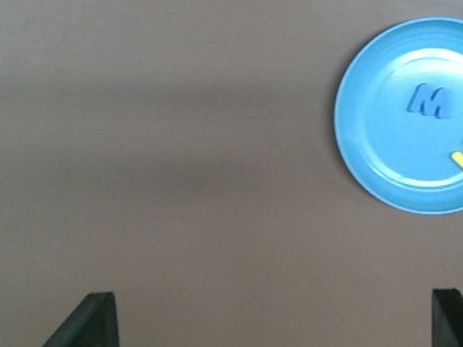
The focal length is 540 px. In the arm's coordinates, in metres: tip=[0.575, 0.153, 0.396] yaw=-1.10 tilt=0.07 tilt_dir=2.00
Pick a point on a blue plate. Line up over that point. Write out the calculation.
Blue plate: pixel (391, 156)
Going straight down, the gripper lands at: (323, 117)
Gap right in the image: about 0.070 m
Gap up in the image: about -0.040 m
Image right, in the arm's axes = (cos(yaw), sin(yaw)) = (cos(-1.10), sin(-1.10)) = (0.454, -0.891)
Image up, in the arm's axes = (-sin(yaw), cos(yaw)) = (0.891, 0.454)
Move = gap right * image right + gap up * image up = 0.070 * (0.454, -0.891) + (-0.040) * (0.891, 0.454) = (-0.004, -0.081) m
Goal = tip + move = (0.575, 0.153) + (-0.004, -0.081) = (0.571, 0.072) m
Length of the move = sqrt((-0.004)^2 + (-0.081)^2) = 0.081 m
Already lined up (within 0.02 m)? 0.081 >= 0.02, so no
